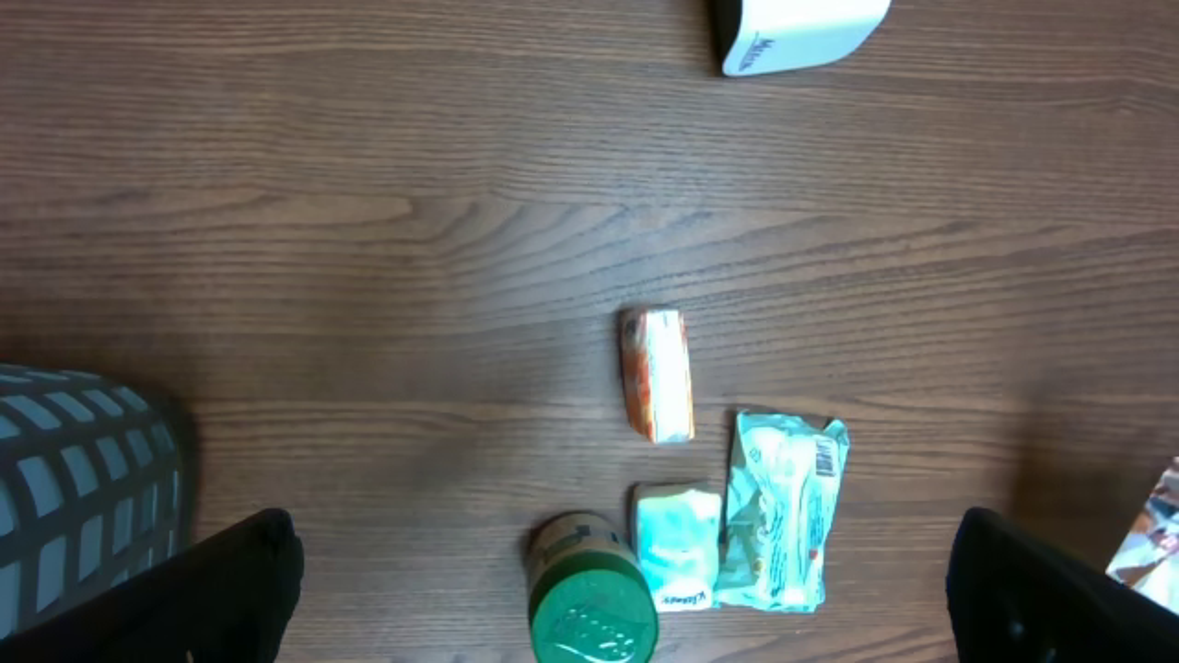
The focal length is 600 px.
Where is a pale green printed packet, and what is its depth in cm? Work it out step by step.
Pixel: (787, 453)
Opposite edges: (771, 611), (794, 417)
Apparent size = sqrt((794 - 771)^2 + (611 - 417)^2) = 195 px
True size: about 11.8 cm
Depth = focal length * true size / apparent size = 600 * 11.8 / 195 = 36.3 cm
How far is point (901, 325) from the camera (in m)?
0.40
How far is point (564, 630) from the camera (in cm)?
29.5
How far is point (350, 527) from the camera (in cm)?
36.4
